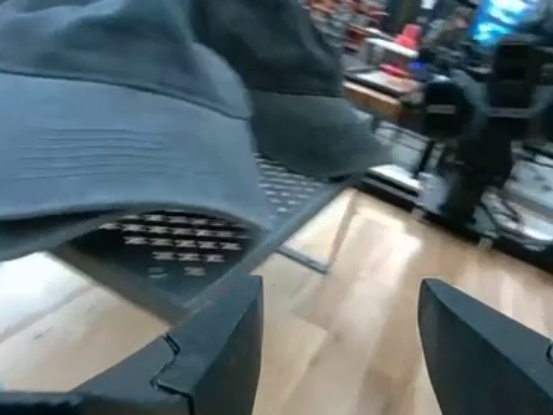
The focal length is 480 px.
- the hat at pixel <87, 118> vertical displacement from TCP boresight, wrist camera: Up: 2.8 cm.
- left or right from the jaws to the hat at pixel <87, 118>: Left.
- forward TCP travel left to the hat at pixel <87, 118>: 11.1 cm.
